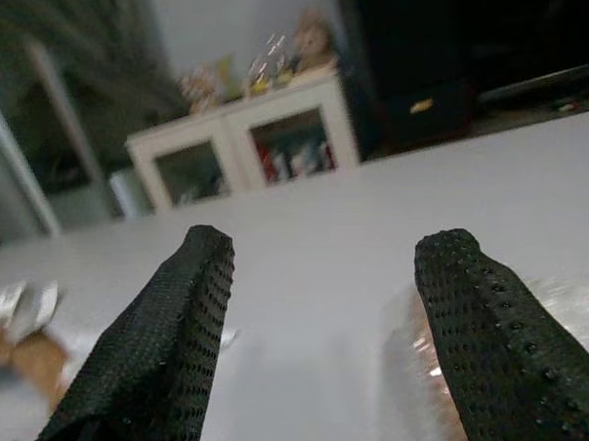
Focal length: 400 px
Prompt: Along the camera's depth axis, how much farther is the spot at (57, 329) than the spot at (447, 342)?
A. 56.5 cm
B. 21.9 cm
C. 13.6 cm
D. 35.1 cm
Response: D

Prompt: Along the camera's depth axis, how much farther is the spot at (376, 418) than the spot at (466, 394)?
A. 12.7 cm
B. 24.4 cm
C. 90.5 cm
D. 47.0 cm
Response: A

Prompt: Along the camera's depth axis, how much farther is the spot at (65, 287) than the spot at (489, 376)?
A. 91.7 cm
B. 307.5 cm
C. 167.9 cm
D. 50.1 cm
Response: D

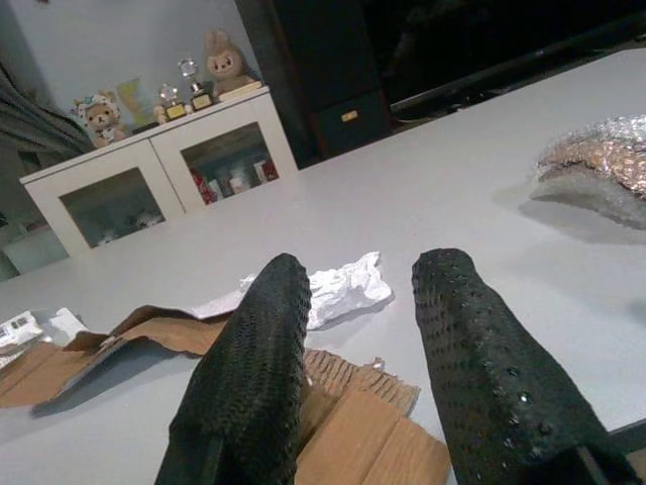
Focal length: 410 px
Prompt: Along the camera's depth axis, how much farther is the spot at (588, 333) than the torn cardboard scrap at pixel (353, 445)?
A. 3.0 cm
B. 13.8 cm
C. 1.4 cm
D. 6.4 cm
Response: A

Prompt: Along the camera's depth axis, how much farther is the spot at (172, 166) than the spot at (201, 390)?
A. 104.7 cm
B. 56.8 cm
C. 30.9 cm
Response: A

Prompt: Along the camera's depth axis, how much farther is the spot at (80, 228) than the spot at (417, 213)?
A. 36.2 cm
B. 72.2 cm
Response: B

